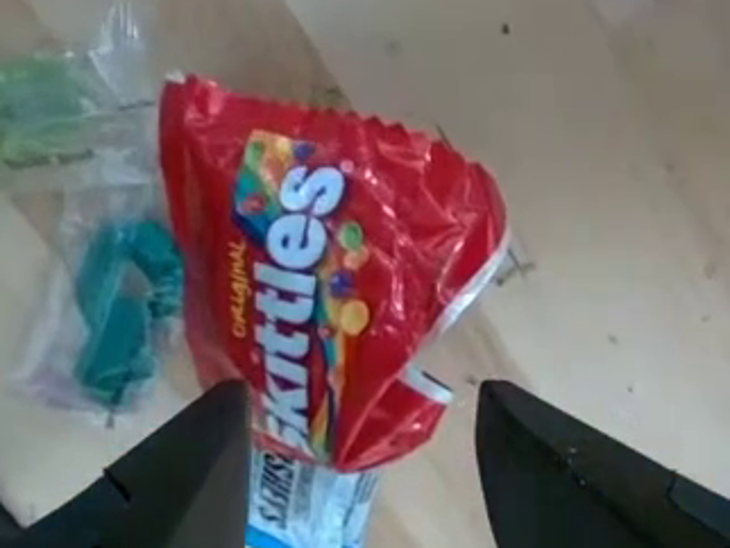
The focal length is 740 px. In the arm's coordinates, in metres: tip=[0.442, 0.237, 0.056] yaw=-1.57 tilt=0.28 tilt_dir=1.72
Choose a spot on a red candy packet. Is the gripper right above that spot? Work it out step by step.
Red candy packet: at (329, 302)
Where the gripper would land: (402, 375)
Error right in the picture ≈ -0.013 m
Error up in the picture ≈ 0.011 m
Picture right, in the arm's axes = (cos(yaw), sin(yaw)) = (cos(-1.57), sin(-1.57)) = (0.001, -1.000)
Picture up, in the arm's axes = (-sin(yaw), cos(yaw)) = (1.000, 0.001)
Move = error right × picture right + error up × picture up = -0.013 × (0.001, -1.000) + 0.011 × (1.000, 0.001) = (0.011, 0.013) m
Goal = tip + move = (0.442, 0.237) + (0.011, 0.013) = (0.453, 0.250) m
Distance to move = √(0.011² + 0.013²) = 0.017 m
Lined up (within 0.02 m)? 0.017 < 0.02, so yes
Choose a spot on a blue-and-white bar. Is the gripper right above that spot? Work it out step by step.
Blue-and-white bar: at (307, 524)
Where the gripper would land: (402, 375)
Error right in the picture ≈ -0.021 m
Error up in the picture ≈ -0.048 m
Picture right, in the arm's axes = (cos(yaw), sin(yaw)) = (cos(-1.57), sin(-1.57)) = (0.001, -1.000)
Picture up, in the arm's axes = (-sin(yaw), cos(yaw)) = (1.000, 0.001)
Move = error right × picture right + error up × picture up = -0.021 × (0.001, -1.000) + (-0.048) × (1.000, 0.001) = (-0.048, 0.021) m
Goal = tip + move = (0.442, 0.237) + (-0.048, 0.021) = (0.394, 0.258) m
Distance to move = √((-0.048)² + 0.021²) = 0.052 m
Lined up (within 0.02 m)? 0.052 ≥ 0.02, so no
